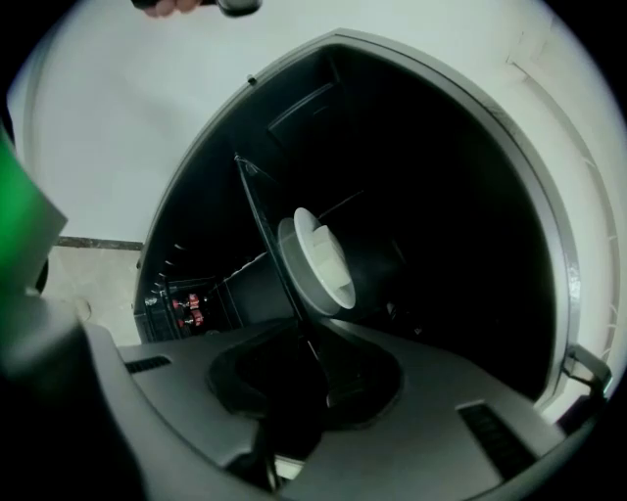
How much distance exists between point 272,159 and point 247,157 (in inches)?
1.22

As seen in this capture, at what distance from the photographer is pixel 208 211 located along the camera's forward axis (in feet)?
0.63

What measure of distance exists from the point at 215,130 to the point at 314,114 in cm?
10.4

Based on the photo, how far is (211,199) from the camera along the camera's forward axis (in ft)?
0.58

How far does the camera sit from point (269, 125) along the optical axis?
12.3cm

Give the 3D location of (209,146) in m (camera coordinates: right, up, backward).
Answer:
(-0.104, 0.103, -0.113)

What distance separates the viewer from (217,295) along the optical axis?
1.634 ft

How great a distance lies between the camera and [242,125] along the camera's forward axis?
0.11 meters

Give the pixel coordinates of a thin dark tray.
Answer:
(264, 226)

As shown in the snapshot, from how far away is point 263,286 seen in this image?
43.8 cm

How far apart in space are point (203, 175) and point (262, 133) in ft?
0.27

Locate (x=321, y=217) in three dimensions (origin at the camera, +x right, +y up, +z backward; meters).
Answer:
(0.022, 0.074, -0.352)

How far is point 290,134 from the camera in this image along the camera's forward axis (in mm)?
141

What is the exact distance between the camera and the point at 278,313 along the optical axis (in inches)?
16.25

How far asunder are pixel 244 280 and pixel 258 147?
16.60 inches
